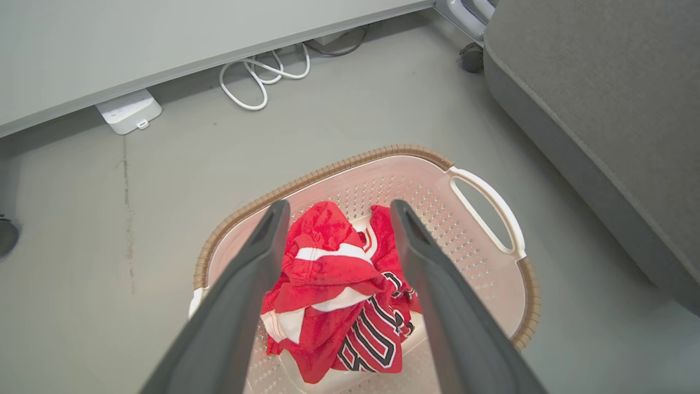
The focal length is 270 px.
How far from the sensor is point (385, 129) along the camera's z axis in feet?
1.705

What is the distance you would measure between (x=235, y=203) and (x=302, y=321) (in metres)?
0.255

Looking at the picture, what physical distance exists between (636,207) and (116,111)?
32.20 inches

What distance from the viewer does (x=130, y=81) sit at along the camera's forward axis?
0.447 meters

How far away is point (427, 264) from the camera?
71 millimetres

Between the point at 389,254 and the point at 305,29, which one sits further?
the point at 305,29

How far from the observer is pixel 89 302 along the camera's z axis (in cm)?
35.9

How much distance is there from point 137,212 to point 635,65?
693mm

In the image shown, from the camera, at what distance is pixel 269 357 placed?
298mm

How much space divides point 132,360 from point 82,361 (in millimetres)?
68

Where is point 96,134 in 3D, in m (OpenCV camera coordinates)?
(-0.476, -0.101, 0.489)

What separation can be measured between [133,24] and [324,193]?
39.0 cm

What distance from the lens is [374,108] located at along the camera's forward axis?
1.787 feet

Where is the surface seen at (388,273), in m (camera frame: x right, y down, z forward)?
(0.042, 0.088, 0.279)

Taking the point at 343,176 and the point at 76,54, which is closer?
the point at 343,176

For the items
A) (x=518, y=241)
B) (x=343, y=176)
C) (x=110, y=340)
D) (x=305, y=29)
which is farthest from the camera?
(x=305, y=29)

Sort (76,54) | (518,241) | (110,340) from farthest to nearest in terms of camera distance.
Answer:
(76,54), (110,340), (518,241)

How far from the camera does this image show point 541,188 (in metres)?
0.470

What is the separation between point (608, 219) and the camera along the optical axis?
373 millimetres

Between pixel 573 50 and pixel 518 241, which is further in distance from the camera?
pixel 573 50

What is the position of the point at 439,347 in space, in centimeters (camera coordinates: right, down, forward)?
(2.1, 3.7, 6.2)

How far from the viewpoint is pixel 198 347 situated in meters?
0.054

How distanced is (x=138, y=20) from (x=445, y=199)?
1.663ft
